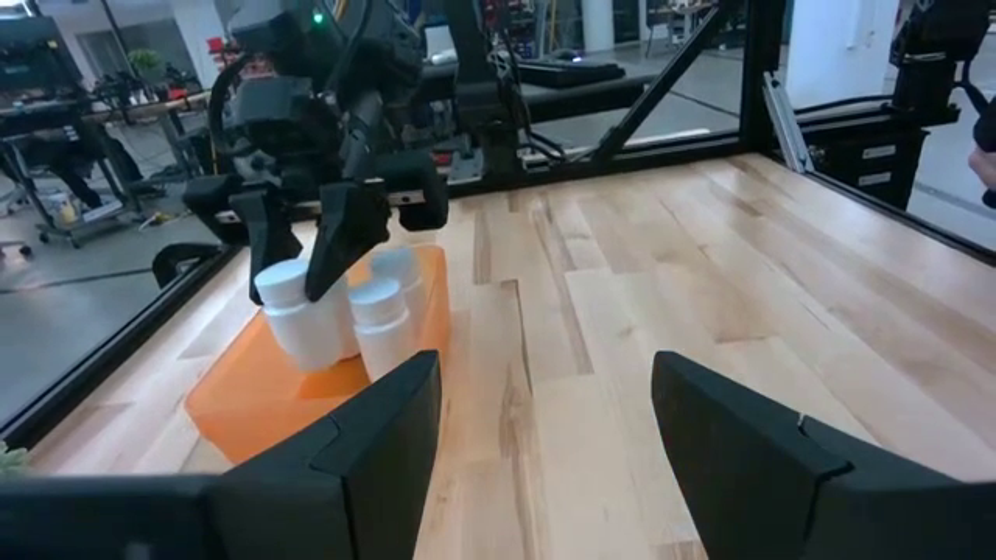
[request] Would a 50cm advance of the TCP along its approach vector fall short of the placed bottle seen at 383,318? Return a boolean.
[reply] false
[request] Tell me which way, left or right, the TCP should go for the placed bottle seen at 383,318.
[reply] Left, that's it.
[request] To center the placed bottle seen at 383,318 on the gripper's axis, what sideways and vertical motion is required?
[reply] The gripper should go 8.9cm left and 7.8cm down.
